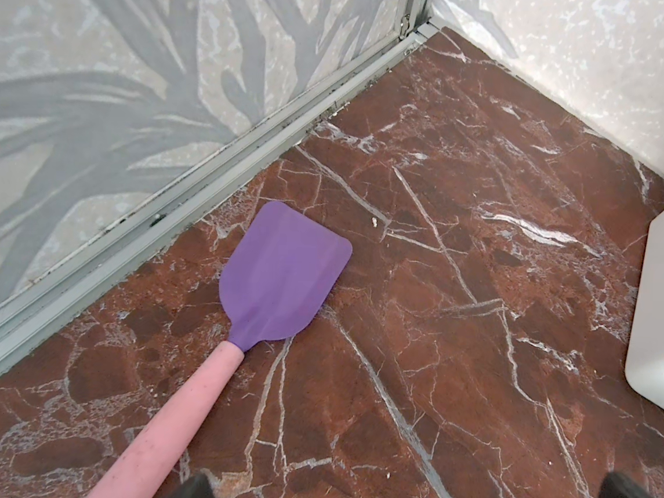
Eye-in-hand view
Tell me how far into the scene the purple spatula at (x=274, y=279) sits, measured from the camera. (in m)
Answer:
0.282 m
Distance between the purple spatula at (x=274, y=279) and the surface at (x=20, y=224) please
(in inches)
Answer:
6.8 in
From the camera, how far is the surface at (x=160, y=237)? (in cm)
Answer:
31.3 cm
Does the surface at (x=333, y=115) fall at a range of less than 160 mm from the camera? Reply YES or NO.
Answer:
NO
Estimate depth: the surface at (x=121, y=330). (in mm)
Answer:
274 mm
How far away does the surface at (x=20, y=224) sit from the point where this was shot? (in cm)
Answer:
30.9 cm
